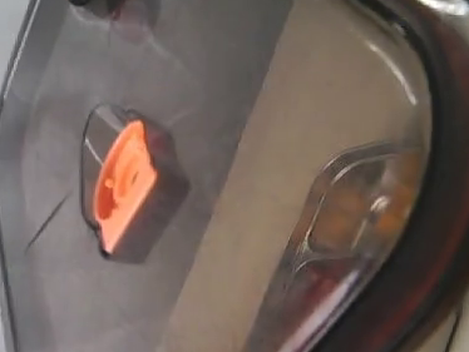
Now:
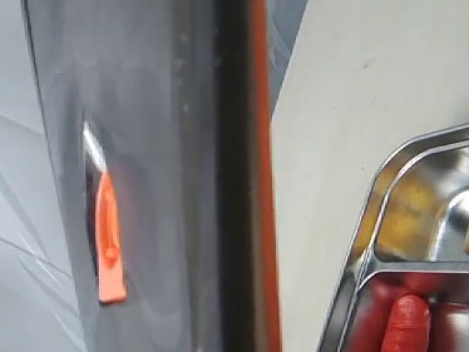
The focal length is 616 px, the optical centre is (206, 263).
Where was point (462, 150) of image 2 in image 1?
[385, 165]
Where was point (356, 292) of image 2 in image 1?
[292, 277]
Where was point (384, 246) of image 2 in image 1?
[318, 240]
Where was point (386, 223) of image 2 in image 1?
[322, 221]
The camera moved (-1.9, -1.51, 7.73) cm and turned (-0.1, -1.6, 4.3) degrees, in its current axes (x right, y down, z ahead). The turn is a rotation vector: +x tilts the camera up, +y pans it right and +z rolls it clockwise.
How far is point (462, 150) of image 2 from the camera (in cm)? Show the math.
Match in image 1: (385, 165)
Lens distortion: small
With the camera's turn undone = (385, 165) rotated by (0.1, 1.6, -4.3) degrees = (396, 149)
Disparity in x = 396 − 462 = -66 px
Pixels from centre = 396 − 206 = 190 px
Depth = (focal length × move right − pixels from centre × move ahead) ÷ disparity = (616 × (-1.9) − 190 × 7.73) ÷ (-66) = (-1170.4 − 1468.7) ÷ (-66) = -2639.1 ÷ (-66) = 40.0 cm
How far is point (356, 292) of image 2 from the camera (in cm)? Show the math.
Match in image 1: (292, 277)
Lens distortion: small
With the camera's turn undone = (292, 277) rotated by (0.1, 1.6, -4.3) degrees = (310, 269)
Disparity in x = 310 − 356 = -46 px
Pixels from centre = 310 − 206 = 104 px
Depth = (focal length × move right − pixels from centre × move ahead) ÷ disparity = (616 × (-1.9) − 104 × 7.73) ÷ (-46) = (-1170.4 − 803.92) ÷ (-46) = -1974.32 ÷ (-46) = 42.9 cm
